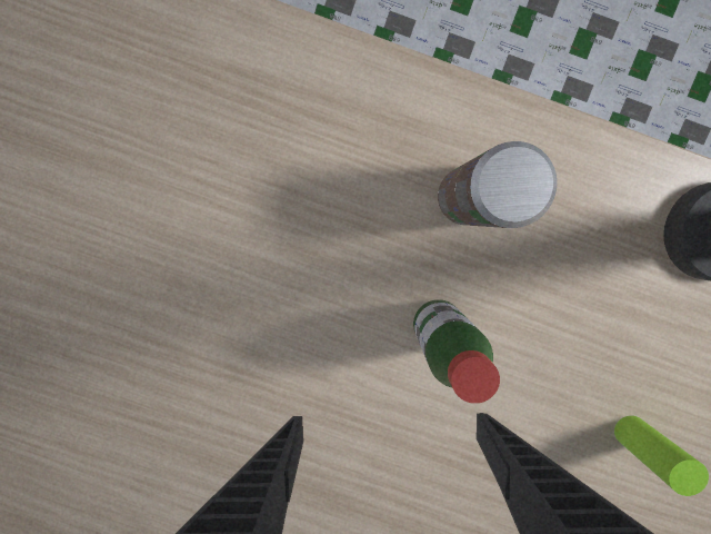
Looking at the cylinder at (662,456) and the can at (500,187), the one further back is the cylinder.
The actual distance between the can at (500,187) and the surface at (256,186) is close to 229mm.
The 3D distance between the bottle at (457,352) and the surface at (448,473) comes to 206mm.
Going straight from the surface at (390,487) to the cylinder at (662,456) covers 240mm.
The bottle at (457,352) appears at a camera distance of 283mm.
